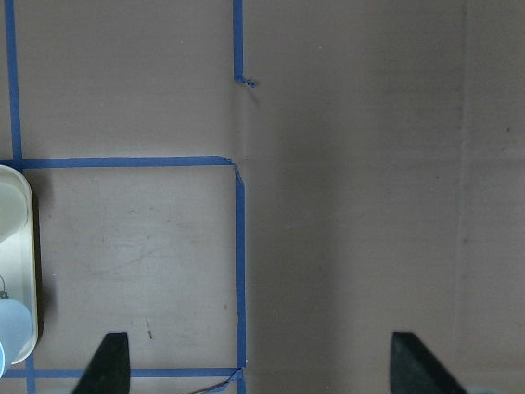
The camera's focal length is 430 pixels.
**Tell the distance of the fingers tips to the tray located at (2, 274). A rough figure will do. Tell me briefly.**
It's 0.42 metres.

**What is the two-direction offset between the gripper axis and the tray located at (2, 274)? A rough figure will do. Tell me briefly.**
Go 0.27 metres left and 0.08 metres down.

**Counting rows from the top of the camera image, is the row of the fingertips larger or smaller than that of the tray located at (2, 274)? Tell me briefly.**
The row number is larger for the fingertips.

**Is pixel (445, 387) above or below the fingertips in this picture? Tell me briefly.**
In the picture, pixel (445, 387) is below the fingertips.

